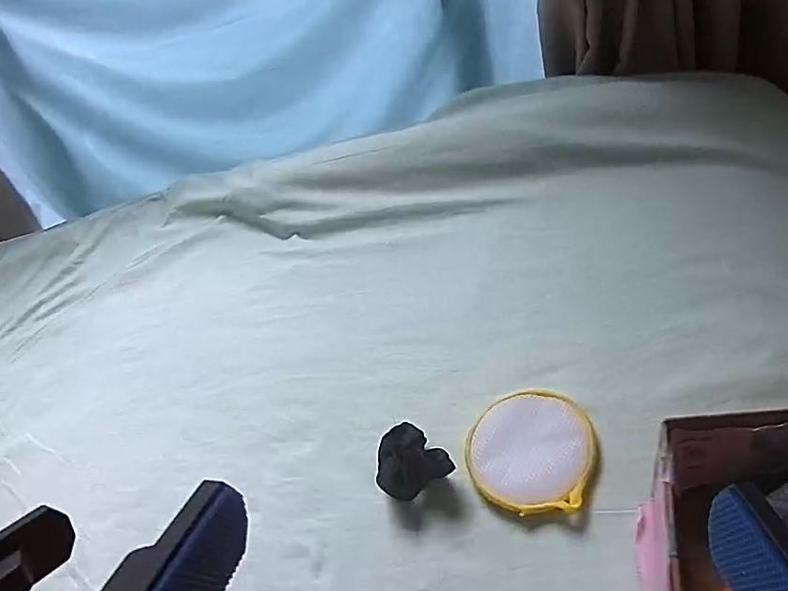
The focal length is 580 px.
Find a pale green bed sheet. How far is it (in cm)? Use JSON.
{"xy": [323, 327], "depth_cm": 55.5}
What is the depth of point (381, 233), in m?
0.620
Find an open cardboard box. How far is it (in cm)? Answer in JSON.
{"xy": [670, 560], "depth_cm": 27.8}
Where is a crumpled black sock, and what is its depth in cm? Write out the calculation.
Position in the image: (412, 459)
Edges: (376, 482), (425, 447)
Size in pixels = sqrt((425 - 376)^2 + (482 - 447)^2) = 60 px
Real size ≈ 4.6 cm
Distance from the camera = focal length * real size / size in pixels = 580 * 4.6 / 60 = 44.5 cm
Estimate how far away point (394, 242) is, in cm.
60.8
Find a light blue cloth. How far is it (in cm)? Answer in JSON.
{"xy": [230, 0], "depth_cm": 75.1}
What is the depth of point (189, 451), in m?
0.492
